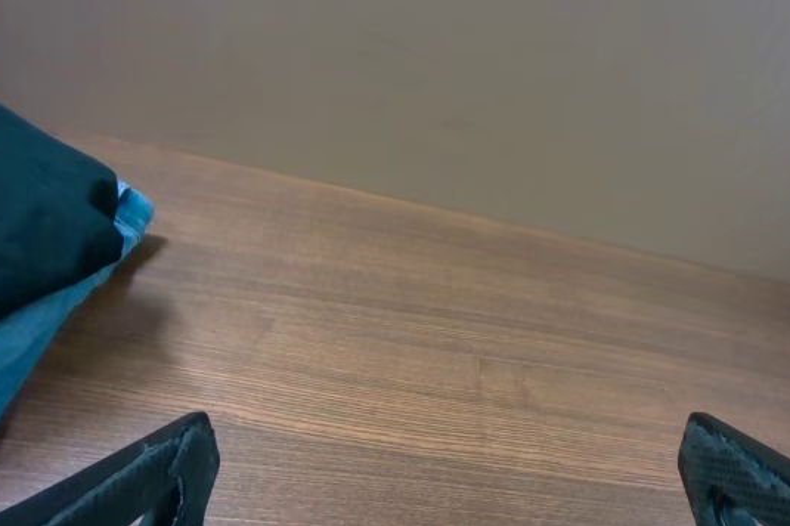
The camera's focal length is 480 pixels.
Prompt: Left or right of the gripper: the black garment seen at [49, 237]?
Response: left

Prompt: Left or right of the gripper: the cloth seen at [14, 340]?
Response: left

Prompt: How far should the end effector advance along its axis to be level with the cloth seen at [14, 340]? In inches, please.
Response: ~5.7in

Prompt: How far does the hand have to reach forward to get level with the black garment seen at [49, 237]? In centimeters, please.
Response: ~14.6cm

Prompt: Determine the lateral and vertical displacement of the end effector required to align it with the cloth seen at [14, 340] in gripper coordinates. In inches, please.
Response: 9.4in to the left, 3.1in down

